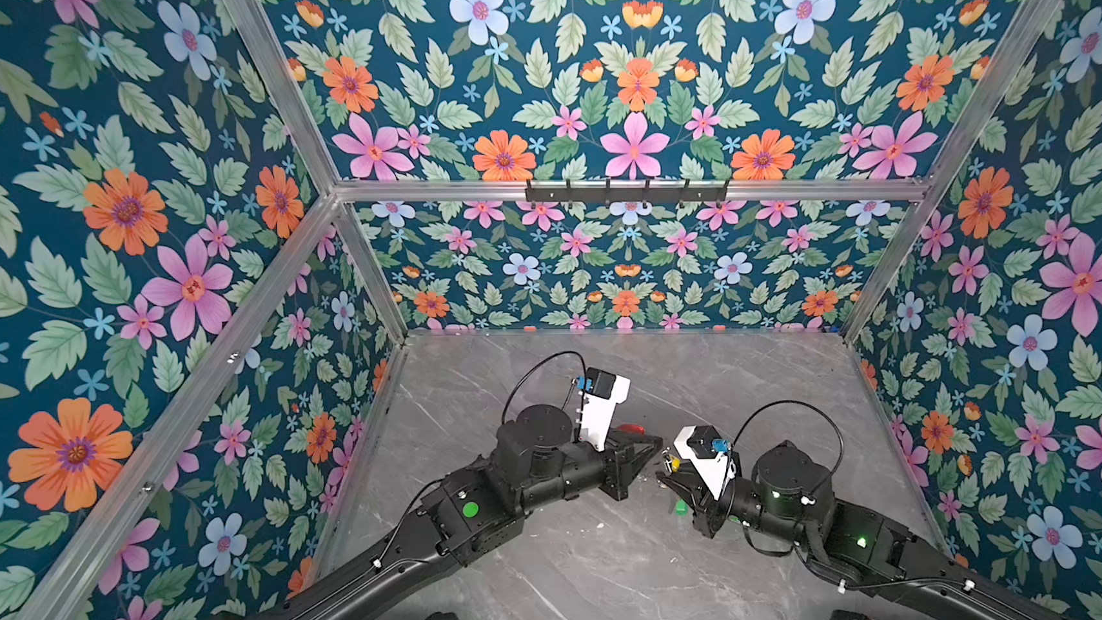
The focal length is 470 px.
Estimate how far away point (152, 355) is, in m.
0.60
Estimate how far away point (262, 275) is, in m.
0.78
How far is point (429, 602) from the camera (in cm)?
82.7
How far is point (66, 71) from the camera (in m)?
0.51
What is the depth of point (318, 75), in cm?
80.0
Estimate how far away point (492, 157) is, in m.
0.91
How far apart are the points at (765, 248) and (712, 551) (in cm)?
67.2
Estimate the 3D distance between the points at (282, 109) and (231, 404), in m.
0.51
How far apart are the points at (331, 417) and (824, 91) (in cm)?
112.6
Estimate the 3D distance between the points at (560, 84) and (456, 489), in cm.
70.2
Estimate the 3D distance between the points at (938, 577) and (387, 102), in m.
1.05
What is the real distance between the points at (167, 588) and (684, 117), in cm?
106.2
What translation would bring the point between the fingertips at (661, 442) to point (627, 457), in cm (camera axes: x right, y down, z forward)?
-4.9, 0.5, -8.4
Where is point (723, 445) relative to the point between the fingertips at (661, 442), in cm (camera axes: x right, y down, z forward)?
6.0, -0.8, -7.6
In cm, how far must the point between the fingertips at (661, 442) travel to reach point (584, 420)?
12.6
